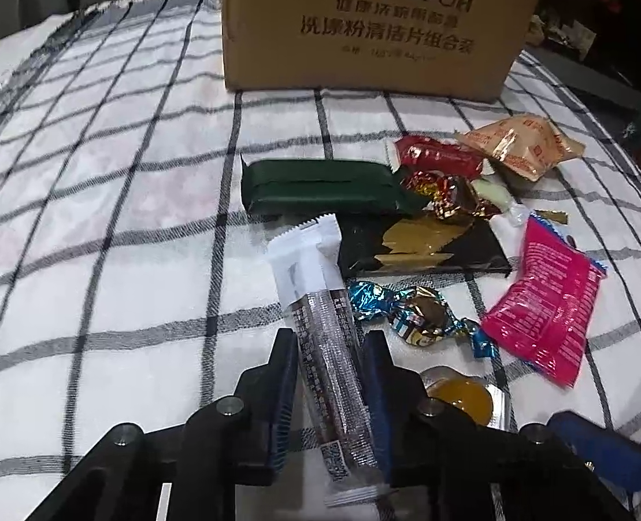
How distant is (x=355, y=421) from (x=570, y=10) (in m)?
2.903

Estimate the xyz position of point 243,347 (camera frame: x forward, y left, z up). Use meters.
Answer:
(0.133, 0.030, -0.034)

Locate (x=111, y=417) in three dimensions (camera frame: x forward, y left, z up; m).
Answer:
(0.110, 0.080, -0.061)

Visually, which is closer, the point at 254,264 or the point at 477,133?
the point at 254,264

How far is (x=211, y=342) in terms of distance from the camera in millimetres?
133

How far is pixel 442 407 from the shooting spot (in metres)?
0.077

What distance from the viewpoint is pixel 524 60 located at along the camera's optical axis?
0.369 m

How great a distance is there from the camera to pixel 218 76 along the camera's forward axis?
0.812 feet

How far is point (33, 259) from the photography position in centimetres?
14.3

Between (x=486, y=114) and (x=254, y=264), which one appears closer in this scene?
(x=254, y=264)

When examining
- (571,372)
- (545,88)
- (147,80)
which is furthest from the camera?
(545,88)

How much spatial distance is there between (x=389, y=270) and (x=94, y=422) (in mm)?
139

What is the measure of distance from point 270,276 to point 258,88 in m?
0.158

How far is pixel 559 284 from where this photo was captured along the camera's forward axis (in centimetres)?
13.6

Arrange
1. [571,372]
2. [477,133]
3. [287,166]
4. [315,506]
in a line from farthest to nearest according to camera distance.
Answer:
[477,133] > [287,166] > [571,372] > [315,506]

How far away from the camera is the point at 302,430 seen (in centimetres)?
11.7

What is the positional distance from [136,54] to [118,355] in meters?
0.308

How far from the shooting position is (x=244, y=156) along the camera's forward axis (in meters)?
0.194

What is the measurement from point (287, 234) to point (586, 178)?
0.822 ft

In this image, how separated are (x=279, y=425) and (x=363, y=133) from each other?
0.616 feet

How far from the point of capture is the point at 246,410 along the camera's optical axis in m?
0.079

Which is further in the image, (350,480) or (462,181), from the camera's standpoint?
(462,181)

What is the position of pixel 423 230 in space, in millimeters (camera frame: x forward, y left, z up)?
(160, -48, 14)
